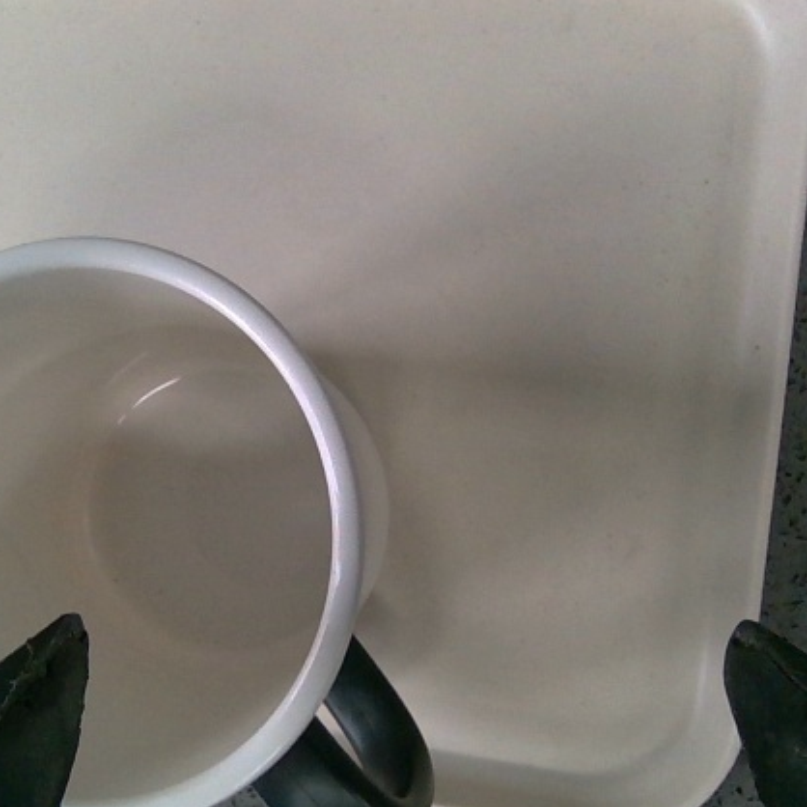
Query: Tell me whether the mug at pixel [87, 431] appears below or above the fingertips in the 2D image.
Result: The mug at pixel [87, 431] appears above the fingertips in the 2D image.
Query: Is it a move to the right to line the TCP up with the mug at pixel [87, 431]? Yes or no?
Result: No.
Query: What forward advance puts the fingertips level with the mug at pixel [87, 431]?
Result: That'd be 10.5 cm.
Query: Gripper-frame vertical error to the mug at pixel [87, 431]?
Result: It's 2.4 cm down in the gripper's frame.
